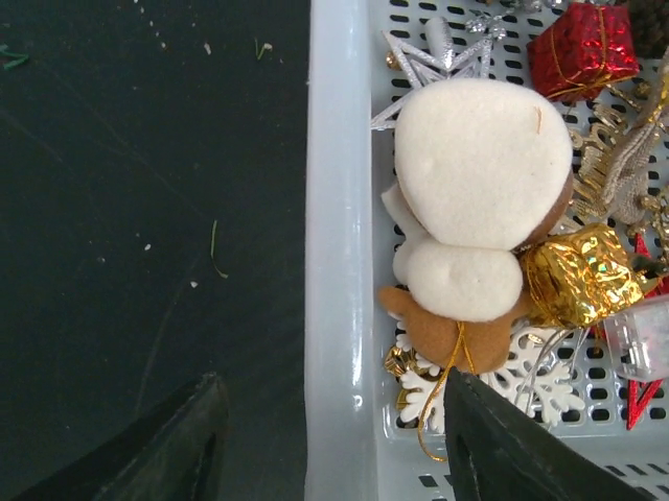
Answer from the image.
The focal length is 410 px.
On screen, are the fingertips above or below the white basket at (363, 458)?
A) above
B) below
A)
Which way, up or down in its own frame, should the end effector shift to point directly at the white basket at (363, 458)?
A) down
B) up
A)
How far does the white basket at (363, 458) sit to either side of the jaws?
Right: 10 millimeters.
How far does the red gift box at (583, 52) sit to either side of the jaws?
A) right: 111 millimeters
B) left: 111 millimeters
A)
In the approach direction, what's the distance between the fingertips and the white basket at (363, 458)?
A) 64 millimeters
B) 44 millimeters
B)
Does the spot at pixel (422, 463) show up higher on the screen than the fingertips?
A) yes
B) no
B)
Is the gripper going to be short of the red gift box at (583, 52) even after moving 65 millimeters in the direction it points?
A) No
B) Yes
B)
